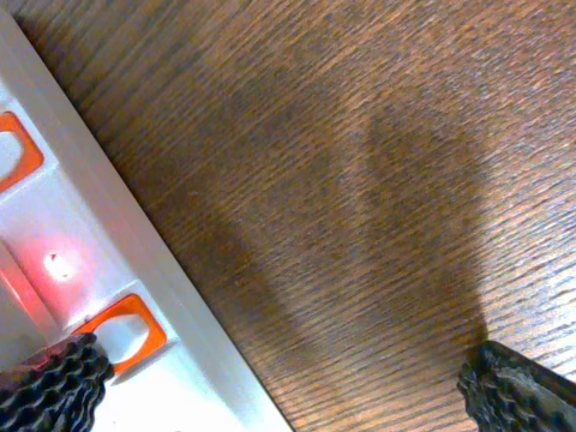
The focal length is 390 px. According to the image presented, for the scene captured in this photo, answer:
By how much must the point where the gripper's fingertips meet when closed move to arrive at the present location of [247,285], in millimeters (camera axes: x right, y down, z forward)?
(-12, -14, 20)

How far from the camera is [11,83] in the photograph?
0.097m

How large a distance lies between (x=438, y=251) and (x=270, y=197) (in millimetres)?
46

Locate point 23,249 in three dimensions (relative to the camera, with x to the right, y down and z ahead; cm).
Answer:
(-6.7, 0.8, 9.8)

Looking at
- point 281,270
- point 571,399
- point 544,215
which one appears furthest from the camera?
point 281,270

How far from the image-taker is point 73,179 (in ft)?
0.318

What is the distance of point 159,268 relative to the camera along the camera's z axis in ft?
0.347

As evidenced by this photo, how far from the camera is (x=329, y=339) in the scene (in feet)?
0.367

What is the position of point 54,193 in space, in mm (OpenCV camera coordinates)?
(-57, -5, 95)

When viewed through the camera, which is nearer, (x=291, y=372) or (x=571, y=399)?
(x=571, y=399)

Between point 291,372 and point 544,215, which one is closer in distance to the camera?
point 544,215

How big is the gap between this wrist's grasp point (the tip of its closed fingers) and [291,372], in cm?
2.6

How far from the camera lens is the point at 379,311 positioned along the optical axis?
0.346 feet

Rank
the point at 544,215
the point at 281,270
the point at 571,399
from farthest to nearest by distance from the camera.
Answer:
the point at 281,270
the point at 544,215
the point at 571,399

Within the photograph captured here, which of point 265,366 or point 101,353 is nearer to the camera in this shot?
point 101,353

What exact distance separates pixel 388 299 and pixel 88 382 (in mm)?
76

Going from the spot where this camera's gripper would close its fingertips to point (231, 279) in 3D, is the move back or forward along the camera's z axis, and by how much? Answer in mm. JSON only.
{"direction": "forward", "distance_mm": 21}

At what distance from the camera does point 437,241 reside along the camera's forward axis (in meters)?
0.097

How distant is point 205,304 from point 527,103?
0.330ft

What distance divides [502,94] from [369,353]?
0.074m

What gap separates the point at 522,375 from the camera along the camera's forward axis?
2.98 inches

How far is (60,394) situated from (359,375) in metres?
0.075

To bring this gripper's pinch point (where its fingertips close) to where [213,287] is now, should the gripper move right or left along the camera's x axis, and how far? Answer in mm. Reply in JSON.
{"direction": "left", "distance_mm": 23}

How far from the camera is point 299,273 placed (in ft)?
0.360

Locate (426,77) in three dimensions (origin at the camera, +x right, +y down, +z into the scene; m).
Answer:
(0.032, -0.032, 0.089)

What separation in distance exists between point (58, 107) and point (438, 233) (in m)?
0.108

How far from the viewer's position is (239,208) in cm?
11.0
